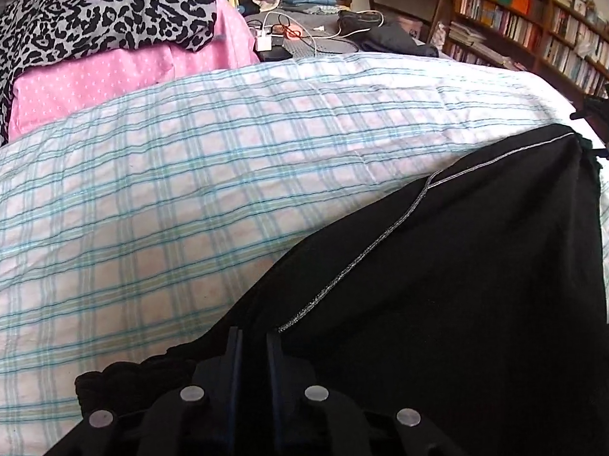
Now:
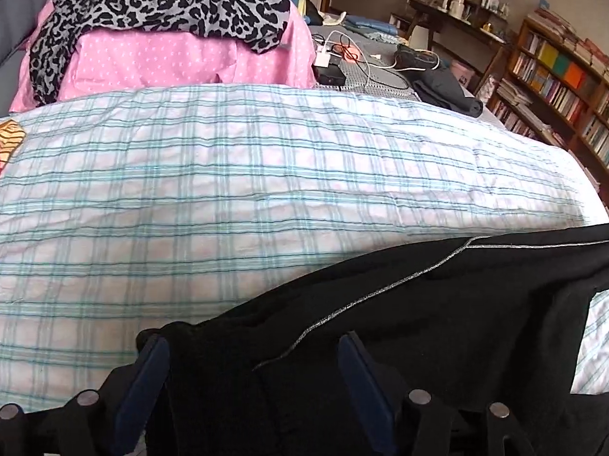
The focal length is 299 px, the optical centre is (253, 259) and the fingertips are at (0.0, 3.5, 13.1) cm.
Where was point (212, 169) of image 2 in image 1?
[150, 174]
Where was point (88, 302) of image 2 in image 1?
[44, 349]
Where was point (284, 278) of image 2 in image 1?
[245, 276]
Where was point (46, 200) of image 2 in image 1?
out of view
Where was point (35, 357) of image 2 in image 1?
[7, 417]
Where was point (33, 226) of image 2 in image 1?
out of view
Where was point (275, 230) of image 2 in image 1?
[227, 223]
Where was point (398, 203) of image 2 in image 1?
[365, 160]
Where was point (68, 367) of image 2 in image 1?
[38, 422]
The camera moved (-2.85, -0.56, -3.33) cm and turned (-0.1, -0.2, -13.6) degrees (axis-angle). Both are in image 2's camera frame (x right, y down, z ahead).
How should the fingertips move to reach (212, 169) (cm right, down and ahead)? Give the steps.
Same point in image 1: (150, 174)
Lens distortion: too large to triangulate
Depth by eye ≈ 26.4 cm
Right of the camera ≈ -3.7 cm
Down from the camera ≈ -8.3 cm
Offset = (right, down, depth) - fingertips = (-3.7, -8.3, 26.4) - (0.0, 3.5, 13.1) = (-3.7, -11.8, 13.3) cm
Between the fingers? no
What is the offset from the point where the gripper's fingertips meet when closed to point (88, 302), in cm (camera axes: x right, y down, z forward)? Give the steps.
Same point in image 1: (44, 349)
Lens distortion: too large to triangulate
Depth by eye ≈ 18.5 cm
Right of the camera ≈ -11.5 cm
Down from the camera ≈ 3.0 cm
Offset = (right, down, depth) - fingertips = (-11.5, 3.0, 18.5) - (0.0, 3.5, 13.1) = (-11.5, -0.5, 5.4) cm
Between the fingers? no
